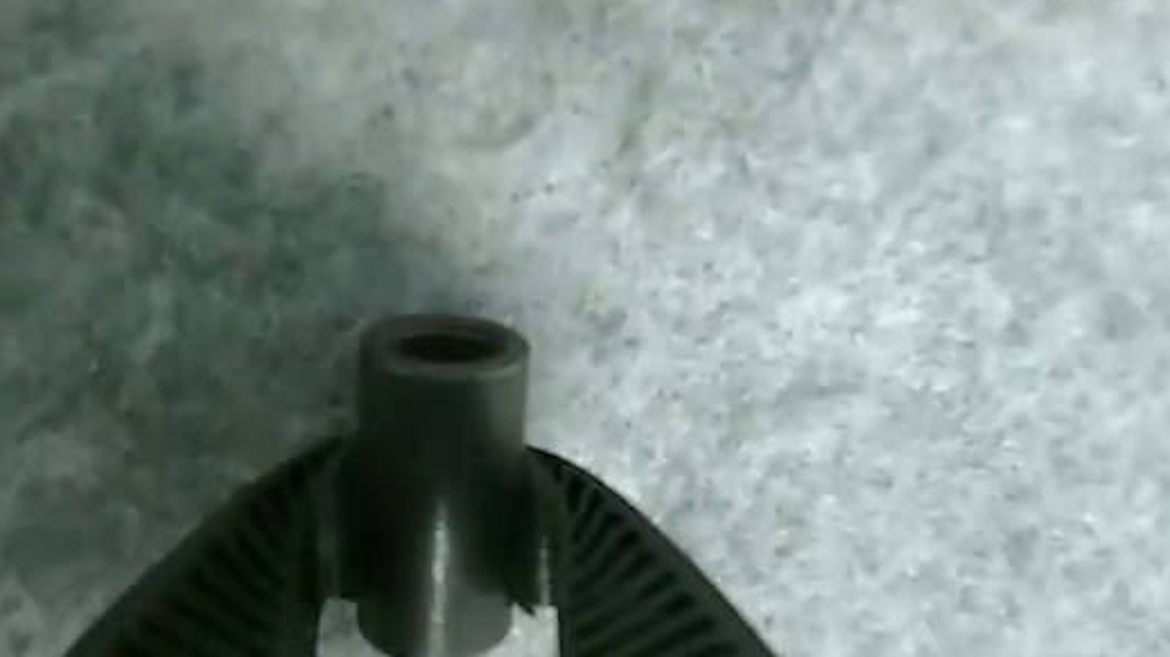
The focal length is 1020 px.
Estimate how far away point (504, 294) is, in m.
0.132
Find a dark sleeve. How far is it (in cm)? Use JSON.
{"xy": [443, 414], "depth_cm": 10.2}
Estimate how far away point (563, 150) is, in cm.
13.5
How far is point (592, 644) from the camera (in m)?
0.090
